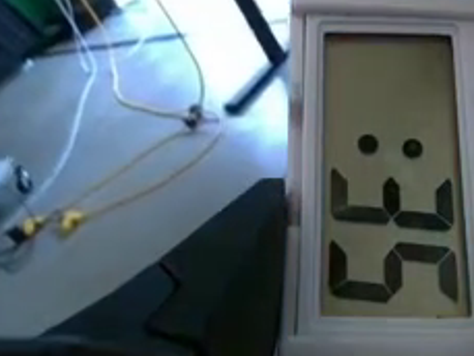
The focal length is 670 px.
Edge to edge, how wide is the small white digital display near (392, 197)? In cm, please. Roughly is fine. ~2 cm.
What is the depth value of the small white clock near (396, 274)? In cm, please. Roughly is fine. ~10 cm.
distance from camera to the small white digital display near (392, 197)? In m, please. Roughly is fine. ~0.10 m.
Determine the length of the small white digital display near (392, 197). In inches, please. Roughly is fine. ~2 in.
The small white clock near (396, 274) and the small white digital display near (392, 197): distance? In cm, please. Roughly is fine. ~1 cm.
